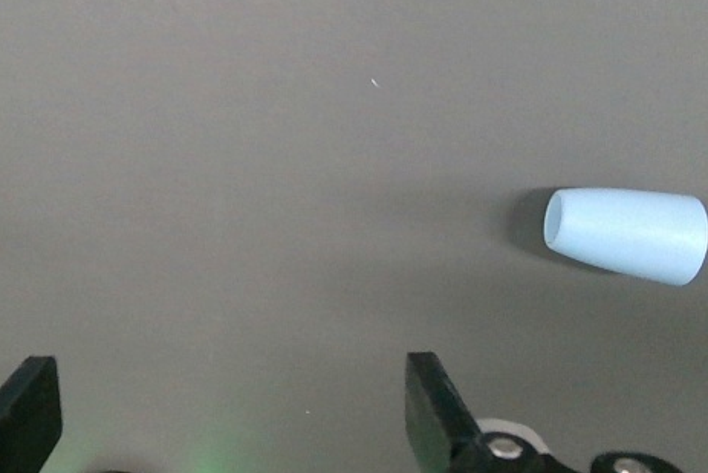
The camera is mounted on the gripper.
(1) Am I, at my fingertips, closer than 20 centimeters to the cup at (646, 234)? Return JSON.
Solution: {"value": false}
